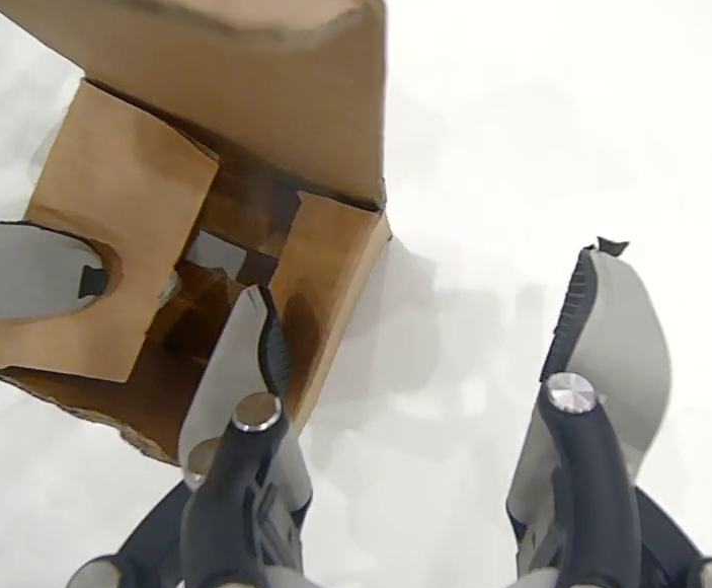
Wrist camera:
less depth (the point at (521, 390) vs the point at (48, 234)):
point at (48, 234)
the point at (114, 267) depth value (millimeters):
139
viewer distance to the point at (70, 247) (millimeters):
127
